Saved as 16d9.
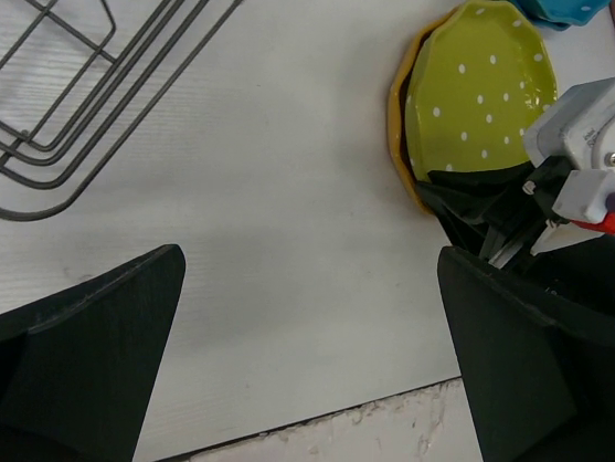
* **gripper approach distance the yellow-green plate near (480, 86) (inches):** 9
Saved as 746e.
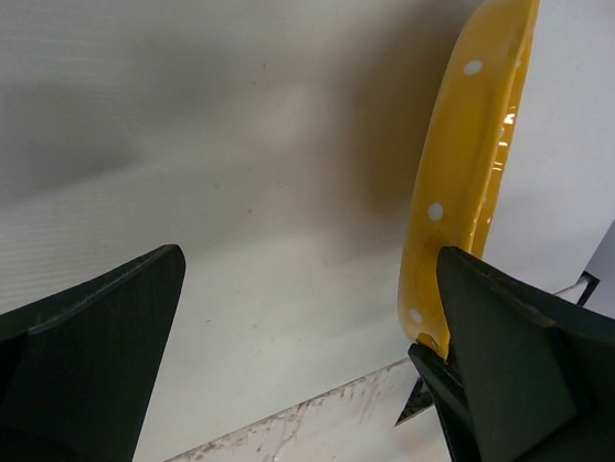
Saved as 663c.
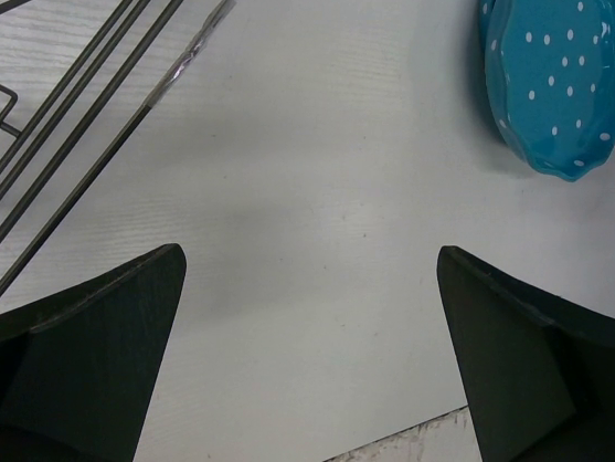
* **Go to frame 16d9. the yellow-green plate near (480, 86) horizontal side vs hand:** right
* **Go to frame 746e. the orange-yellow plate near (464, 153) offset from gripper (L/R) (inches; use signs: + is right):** 2
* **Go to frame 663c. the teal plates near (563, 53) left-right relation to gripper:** right
